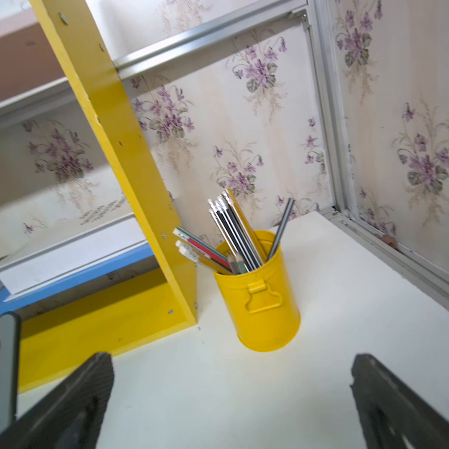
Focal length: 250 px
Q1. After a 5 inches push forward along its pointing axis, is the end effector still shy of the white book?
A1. yes

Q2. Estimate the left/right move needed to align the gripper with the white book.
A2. left 8.3 inches

